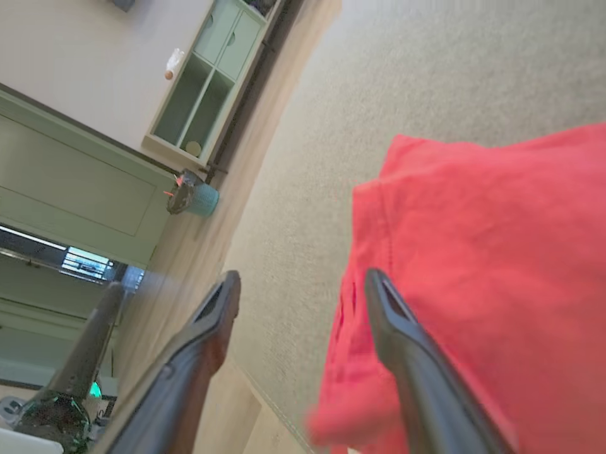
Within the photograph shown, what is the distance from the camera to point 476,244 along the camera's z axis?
10.3cm

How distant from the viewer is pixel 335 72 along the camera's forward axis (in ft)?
0.990

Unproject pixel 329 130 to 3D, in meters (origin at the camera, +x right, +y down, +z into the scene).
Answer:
(0.022, -0.081, 0.263)

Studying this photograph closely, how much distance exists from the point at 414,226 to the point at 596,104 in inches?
2.99

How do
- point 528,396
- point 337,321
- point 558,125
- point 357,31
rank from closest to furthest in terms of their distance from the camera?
point 528,396
point 558,125
point 337,321
point 357,31

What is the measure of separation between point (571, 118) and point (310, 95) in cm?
25.9

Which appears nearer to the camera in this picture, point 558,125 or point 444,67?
point 558,125

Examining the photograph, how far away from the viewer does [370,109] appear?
0.224 metres

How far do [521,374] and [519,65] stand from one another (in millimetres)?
130

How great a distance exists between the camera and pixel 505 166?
10.1cm

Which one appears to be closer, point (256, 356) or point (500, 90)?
point (500, 90)

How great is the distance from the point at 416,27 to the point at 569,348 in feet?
0.718

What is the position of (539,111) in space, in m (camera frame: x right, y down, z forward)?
(0.095, -0.046, 0.125)

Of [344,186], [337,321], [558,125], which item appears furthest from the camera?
[344,186]

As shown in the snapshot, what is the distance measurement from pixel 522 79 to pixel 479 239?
0.085 metres

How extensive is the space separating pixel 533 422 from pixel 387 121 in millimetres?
168

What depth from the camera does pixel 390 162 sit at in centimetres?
15.7

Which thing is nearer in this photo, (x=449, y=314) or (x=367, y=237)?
(x=449, y=314)

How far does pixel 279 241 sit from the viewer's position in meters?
0.268

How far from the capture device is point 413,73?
19.9cm

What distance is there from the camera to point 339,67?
29.9 cm

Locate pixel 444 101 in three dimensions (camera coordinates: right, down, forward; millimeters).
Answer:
(76, -68, 169)

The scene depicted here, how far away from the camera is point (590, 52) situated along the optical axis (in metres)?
0.117
